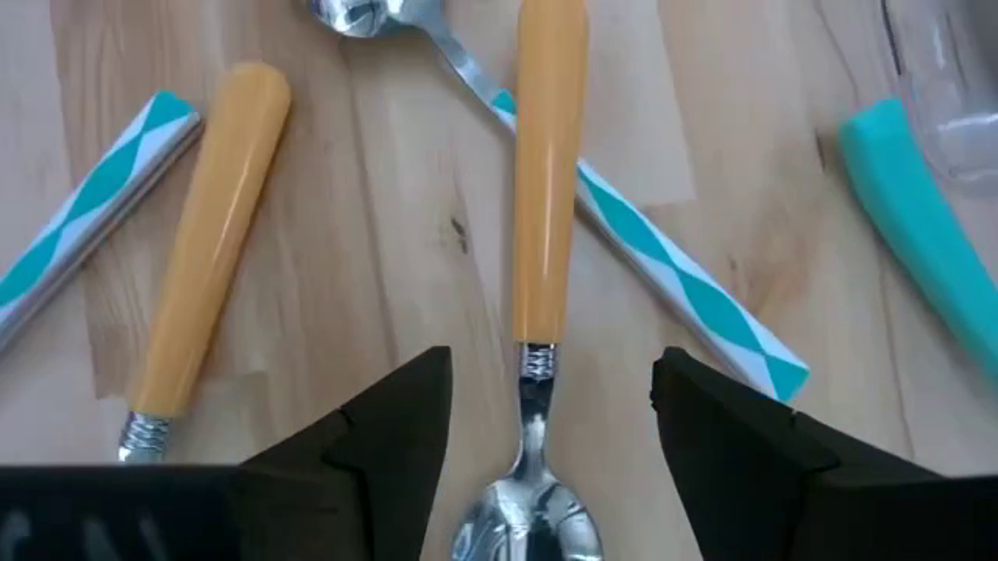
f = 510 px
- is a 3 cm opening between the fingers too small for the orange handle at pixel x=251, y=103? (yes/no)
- No.
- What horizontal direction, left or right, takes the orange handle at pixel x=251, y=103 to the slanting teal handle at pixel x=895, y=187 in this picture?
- Right.
